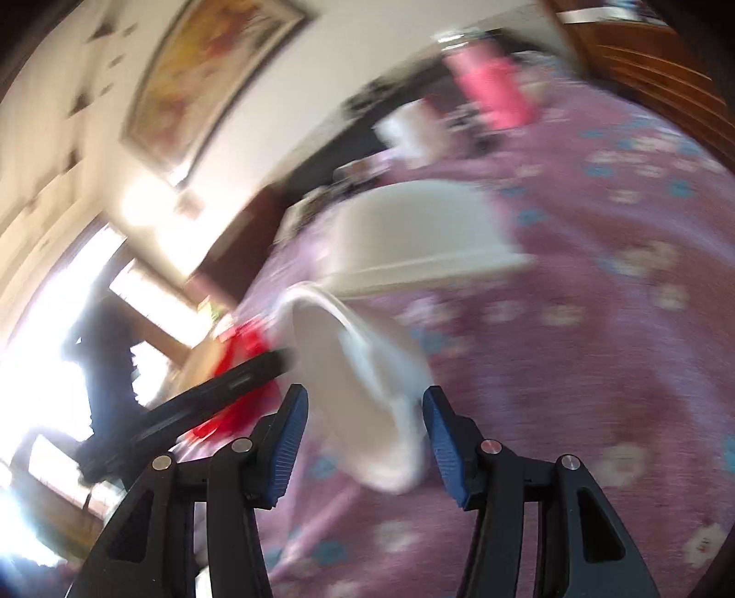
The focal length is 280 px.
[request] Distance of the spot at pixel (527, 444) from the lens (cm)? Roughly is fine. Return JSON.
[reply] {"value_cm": 12}
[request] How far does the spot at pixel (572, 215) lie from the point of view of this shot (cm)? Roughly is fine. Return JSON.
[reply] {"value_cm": 17}
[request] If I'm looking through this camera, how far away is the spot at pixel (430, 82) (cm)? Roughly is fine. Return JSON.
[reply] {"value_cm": 103}
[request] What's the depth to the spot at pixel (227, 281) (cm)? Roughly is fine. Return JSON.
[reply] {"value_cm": 149}
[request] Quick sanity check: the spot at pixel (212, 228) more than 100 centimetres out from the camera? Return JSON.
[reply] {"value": true}
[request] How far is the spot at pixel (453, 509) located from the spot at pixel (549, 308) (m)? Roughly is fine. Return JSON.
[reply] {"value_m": 0.14}
